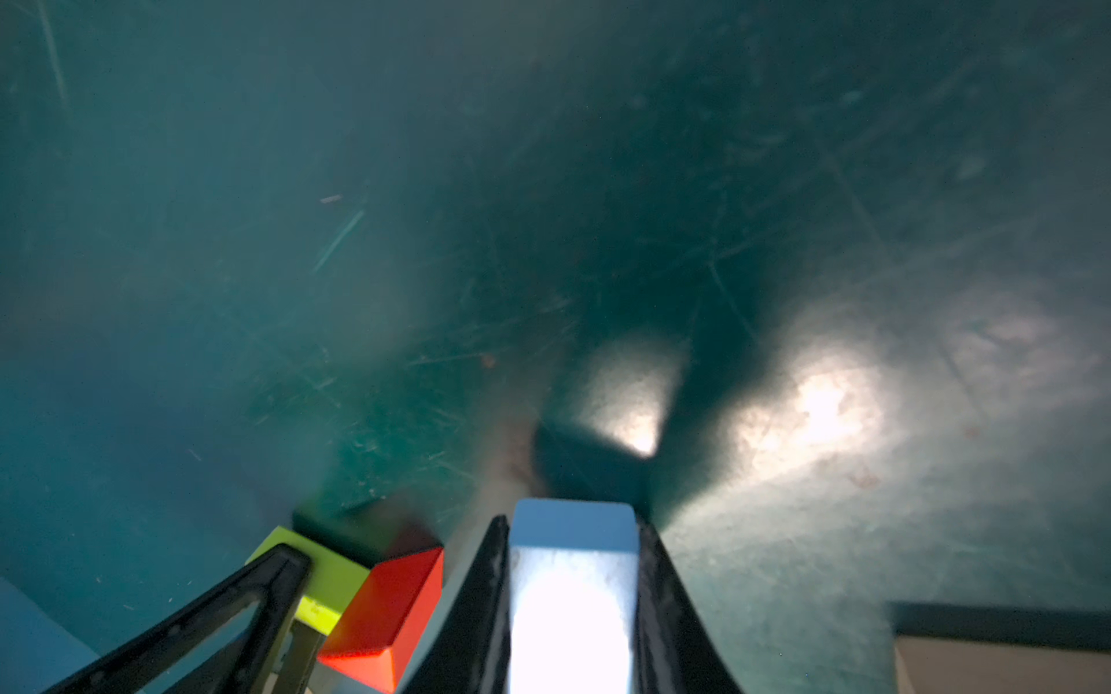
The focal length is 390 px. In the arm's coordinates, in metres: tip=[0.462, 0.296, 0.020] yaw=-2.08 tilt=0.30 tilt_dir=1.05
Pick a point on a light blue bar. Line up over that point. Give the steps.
Light blue bar: pixel (574, 594)
Where the gripper would land: (572, 563)
Error right in the picture ~ 0.004 m
Error up in the picture ~ 0.008 m, after correcting for the viewing angle (in raw pixels, the point is below the landing spot)
Picture right, in the arm's axes = (cos(yaw), sin(yaw)) = (cos(-2.08), sin(-2.08)) = (-0.487, -0.873)
Picture up, in the arm's axes = (-sin(yaw), cos(yaw)) = (0.873, -0.487)
Move = error right * picture right + error up * picture up = 0.004 * (-0.487, -0.873) + 0.008 * (0.873, -0.487) = (0.005, -0.007) m
Goal = tip + move = (0.462, 0.296) + (0.005, -0.007) = (0.467, 0.289) m
Length of the move = sqrt(0.005**2 + (-0.007)**2) = 0.009 m
Lined up to begin with (within 0.02 m)? 0.009 < 0.02, so yes
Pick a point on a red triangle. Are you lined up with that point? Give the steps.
Red triangle: pixel (386, 613)
Where the gripper would land: (572, 563)
Error right in the picture ~ -0.052 m
Error up in the picture ~ -0.029 m
Picture right, in the arm's axes = (cos(yaw), sin(yaw)) = (cos(-2.08), sin(-2.08)) = (-0.487, -0.873)
Picture up, in the arm's axes = (-sin(yaw), cos(yaw)) = (0.873, -0.487)
Move = error right * picture right + error up * picture up = -0.052 * (-0.487, -0.873) + (-0.029) * (0.873, -0.487) = (0.000, 0.060) m
Goal = tip + move = (0.462, 0.296) + (0.000, 0.060) = (0.462, 0.356) m
Length of the move = sqrt(0.000**2 + 0.060**2) = 0.060 m
Lined up (within 0.02 m)? 0.060 >= 0.02, so no
